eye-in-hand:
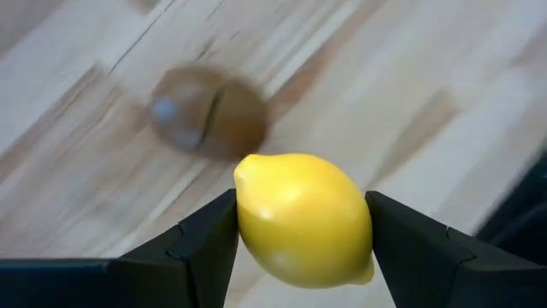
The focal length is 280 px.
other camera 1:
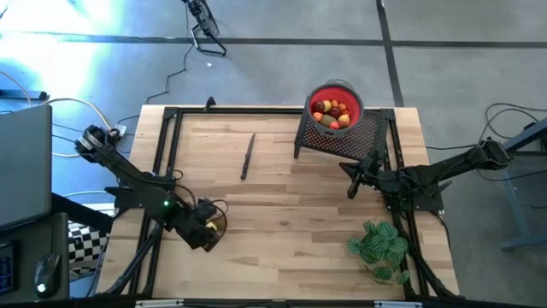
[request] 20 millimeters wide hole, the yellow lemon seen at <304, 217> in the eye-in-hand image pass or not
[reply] No.
